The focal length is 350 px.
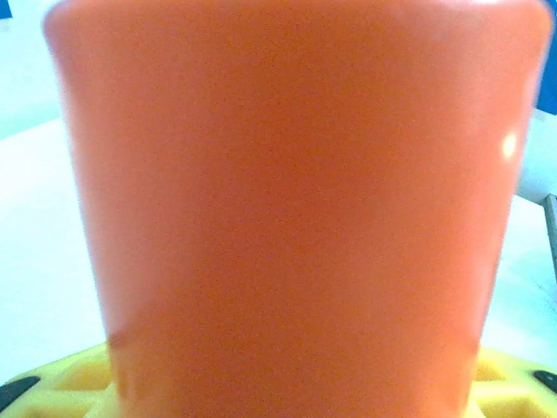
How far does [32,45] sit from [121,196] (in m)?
0.54

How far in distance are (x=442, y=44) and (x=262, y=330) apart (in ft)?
0.14

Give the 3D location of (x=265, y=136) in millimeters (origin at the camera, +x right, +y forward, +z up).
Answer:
(-2, 44, 9)

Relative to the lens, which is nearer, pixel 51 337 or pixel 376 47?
pixel 376 47

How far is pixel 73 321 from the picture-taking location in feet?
0.95

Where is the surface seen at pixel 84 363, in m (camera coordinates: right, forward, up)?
(-0.038, 0.066, -0.030)

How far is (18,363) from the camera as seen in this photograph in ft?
0.85

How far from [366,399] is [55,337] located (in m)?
0.31

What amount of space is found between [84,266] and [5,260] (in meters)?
0.07

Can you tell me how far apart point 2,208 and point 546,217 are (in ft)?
2.52

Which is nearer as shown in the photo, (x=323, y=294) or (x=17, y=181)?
(x=323, y=294)

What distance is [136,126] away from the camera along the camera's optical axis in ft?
0.15

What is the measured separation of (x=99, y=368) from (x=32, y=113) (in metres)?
0.54

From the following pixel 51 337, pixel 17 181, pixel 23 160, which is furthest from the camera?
pixel 23 160

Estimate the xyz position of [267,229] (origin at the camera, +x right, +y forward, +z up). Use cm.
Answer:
(-0.1, 4.7, -0.3)

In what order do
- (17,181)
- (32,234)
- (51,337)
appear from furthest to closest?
(17,181) → (32,234) → (51,337)

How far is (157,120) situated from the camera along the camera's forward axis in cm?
4.4

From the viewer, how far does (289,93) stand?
0.04 metres

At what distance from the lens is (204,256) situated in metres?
0.05

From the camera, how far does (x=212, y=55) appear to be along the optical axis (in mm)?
42

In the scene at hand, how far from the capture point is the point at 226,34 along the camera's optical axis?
0.135 feet

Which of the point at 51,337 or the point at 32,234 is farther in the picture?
the point at 32,234

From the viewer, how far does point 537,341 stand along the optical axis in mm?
371
